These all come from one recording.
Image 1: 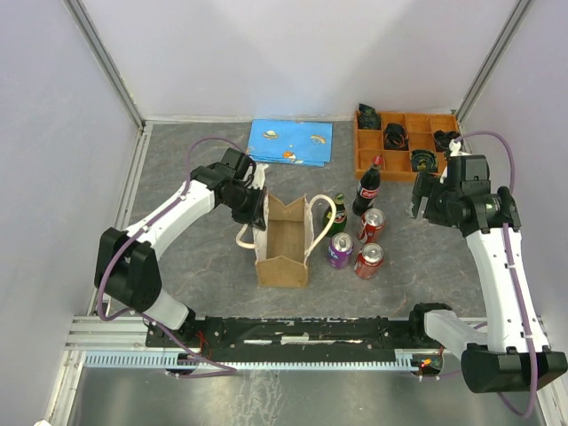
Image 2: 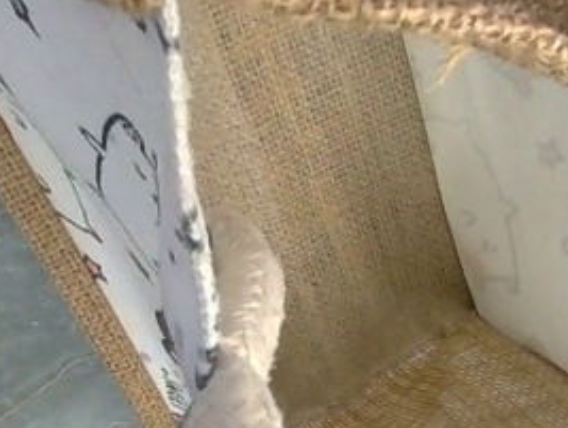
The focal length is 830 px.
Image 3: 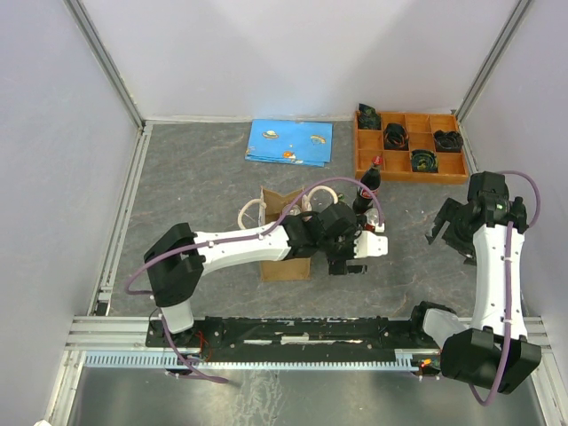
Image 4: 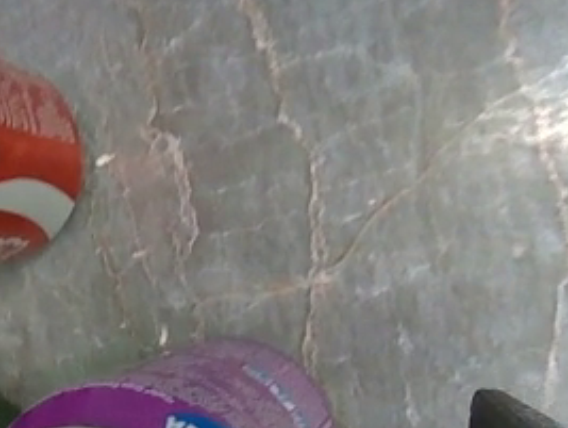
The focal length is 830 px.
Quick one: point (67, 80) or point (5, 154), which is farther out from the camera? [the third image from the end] Point (5, 154).
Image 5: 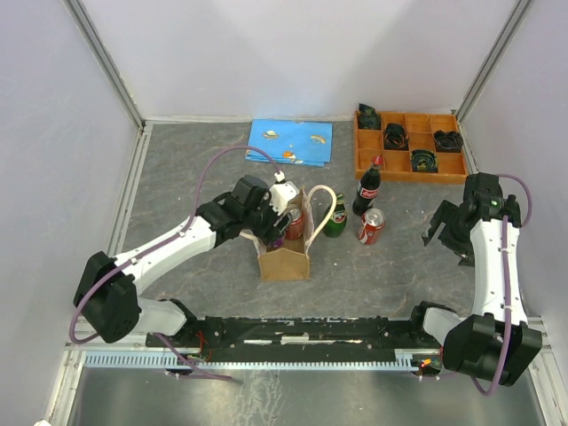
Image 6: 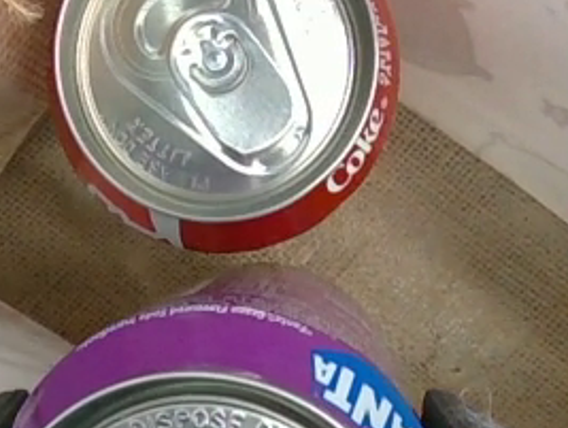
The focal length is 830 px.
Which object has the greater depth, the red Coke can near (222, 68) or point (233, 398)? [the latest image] The red Coke can near (222, 68).
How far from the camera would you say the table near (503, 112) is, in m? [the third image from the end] 0.245 metres.
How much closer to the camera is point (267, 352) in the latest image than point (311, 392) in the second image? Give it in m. 0.175 metres.
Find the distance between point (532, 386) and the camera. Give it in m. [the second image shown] 0.266 metres.
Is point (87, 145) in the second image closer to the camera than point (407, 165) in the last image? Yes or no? Yes.
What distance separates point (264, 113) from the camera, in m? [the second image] 0.243 metres.
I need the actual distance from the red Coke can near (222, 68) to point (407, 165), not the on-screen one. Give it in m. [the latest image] 0.125 metres.
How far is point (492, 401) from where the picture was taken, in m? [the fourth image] 0.138 metres.
